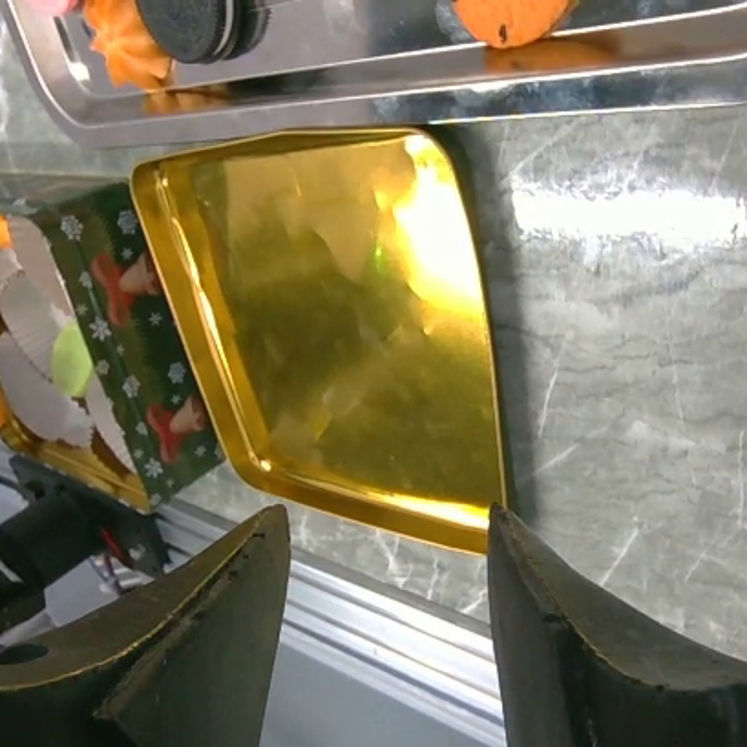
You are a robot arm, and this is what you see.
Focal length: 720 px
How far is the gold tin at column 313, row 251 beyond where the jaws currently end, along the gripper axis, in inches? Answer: Around 6.6 in to go.
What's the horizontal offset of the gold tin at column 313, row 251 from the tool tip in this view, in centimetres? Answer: Estimate: 3.7 cm left.
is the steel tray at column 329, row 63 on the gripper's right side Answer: No.
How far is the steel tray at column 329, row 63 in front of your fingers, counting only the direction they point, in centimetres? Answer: That'd be 17.4 cm.
